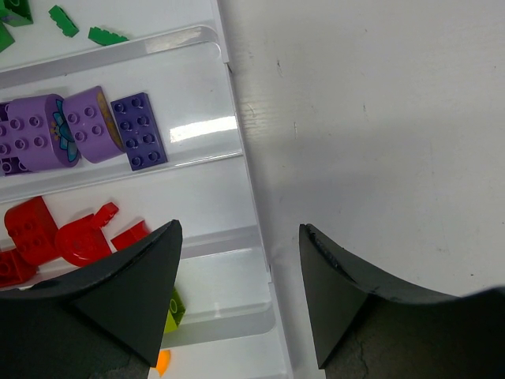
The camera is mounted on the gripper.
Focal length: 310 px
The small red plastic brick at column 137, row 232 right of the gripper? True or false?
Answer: false
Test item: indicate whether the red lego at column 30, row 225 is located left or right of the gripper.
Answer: Going by the photo, left.
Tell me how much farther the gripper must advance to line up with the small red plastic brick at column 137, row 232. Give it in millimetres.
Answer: I'd say 70mm.
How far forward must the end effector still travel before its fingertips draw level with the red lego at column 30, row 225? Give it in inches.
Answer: It's 2.8in.
